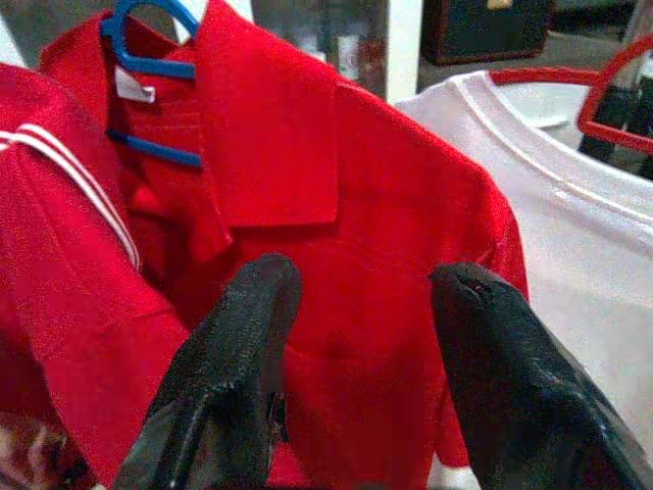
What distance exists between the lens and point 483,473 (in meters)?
0.072

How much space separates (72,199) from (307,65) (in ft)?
0.361

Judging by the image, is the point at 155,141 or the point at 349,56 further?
the point at 349,56

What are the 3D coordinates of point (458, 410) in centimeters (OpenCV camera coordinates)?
(2.6, 3.3, 8.4)

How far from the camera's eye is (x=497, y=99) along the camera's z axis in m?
0.256

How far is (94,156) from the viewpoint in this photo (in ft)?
0.586

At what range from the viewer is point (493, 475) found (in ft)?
0.226

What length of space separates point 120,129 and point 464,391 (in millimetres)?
267

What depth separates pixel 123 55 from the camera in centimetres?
23.0

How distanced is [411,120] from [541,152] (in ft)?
0.402

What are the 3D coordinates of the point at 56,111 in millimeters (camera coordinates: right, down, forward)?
(-112, -56, 166)

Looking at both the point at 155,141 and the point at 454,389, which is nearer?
the point at 454,389

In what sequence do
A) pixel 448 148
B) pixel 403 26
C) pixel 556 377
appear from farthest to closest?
pixel 403 26
pixel 448 148
pixel 556 377

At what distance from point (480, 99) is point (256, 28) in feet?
0.498

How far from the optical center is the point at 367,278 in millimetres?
228

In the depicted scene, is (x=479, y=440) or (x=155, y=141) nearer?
(x=479, y=440)

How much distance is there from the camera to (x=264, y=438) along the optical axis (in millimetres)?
70

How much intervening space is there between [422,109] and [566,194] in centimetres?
10.8

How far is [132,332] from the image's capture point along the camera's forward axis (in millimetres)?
153

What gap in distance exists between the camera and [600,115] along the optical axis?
1.131 feet

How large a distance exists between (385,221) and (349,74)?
2.403ft

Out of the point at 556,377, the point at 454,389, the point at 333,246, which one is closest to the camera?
the point at 556,377

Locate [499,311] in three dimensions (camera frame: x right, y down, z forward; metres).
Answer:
(0.029, 0.011, 0.071)
